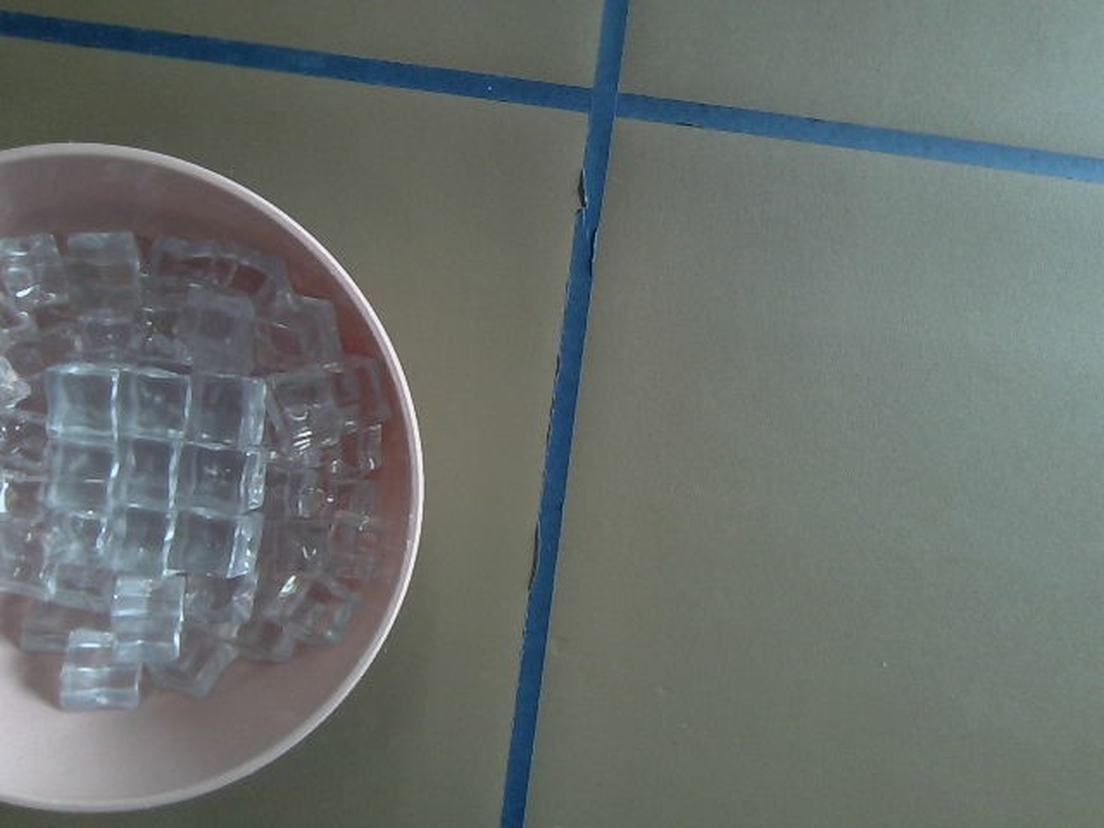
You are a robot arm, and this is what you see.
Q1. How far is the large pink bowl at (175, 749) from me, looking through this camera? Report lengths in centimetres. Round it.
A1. 27 cm

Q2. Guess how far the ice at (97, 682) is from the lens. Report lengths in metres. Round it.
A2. 0.28 m

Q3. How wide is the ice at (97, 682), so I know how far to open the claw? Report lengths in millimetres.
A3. 26 mm

